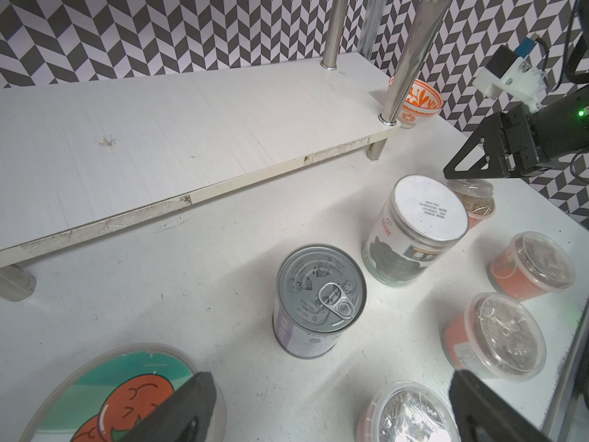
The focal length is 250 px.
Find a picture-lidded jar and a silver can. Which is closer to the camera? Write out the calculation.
Picture-lidded jar: at (125, 394), depth ≈ 13.4 cm
Silver can: at (318, 302), depth ≈ 19.2 cm
Comparison: 13.4 < 19.2
Closer to the camera: picture-lidded jar
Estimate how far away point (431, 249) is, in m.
0.24
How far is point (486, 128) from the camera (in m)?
0.29
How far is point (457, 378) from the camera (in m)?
0.09
